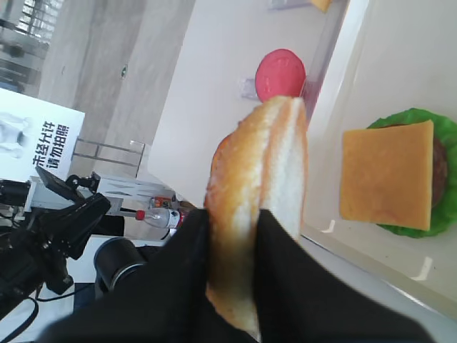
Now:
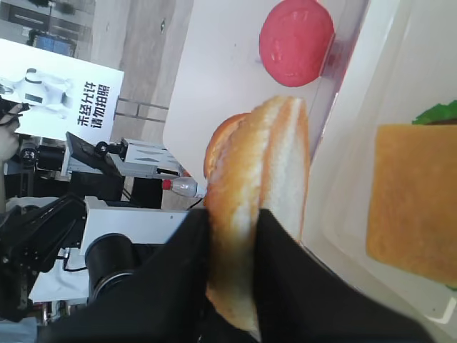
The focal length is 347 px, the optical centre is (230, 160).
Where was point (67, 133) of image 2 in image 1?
[37, 166]
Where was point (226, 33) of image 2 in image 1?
[213, 76]
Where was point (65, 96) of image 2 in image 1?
[22, 135]
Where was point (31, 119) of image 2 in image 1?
out of view
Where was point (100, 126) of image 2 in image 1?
[56, 166]
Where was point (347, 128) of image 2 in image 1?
[318, 142]
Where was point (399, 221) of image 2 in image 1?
[360, 191]
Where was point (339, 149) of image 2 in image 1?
[313, 157]
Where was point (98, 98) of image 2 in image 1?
[57, 138]
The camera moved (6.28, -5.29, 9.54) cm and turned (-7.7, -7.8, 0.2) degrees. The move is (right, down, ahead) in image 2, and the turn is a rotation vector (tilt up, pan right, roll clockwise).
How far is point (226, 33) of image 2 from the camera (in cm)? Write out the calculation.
Match in image 1: (213, 76)
Lens distortion: small
Without the rotation = (213, 76) rotated by (7.7, 7.8, -0.2) degrees = (260, 24)
Disparity in x = 260 - 226 = 34 px
Pixels from centre = 260 - 230 = 30 px
Depth = (focal length * move right - pixels from centre * move ahead) / disparity = (347 * 6.28 - 30 * 9.54) / 34 = (2179.16 - 286.2) / 34 = 1892.96 / 34 = 55.7 cm
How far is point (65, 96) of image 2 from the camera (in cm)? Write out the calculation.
Match in image 1: (22, 135)
Lens distortion: small
Without the rotation = (22, 135) rotated by (7.7, 7.8, -0.2) degrees = (79, 91)
Disparity in x = 79 - 65 = 14 px
Pixels from centre = 79 - 230 = -151 px
Depth = (focal length * move right - pixels from centre * move ahead) / disparity = (347 * 6.28 - (-151) * 9.54) / 14 = (2179.16 - (-1440.54)) / 14 = 3619.7 / 14 = 258.6 cm
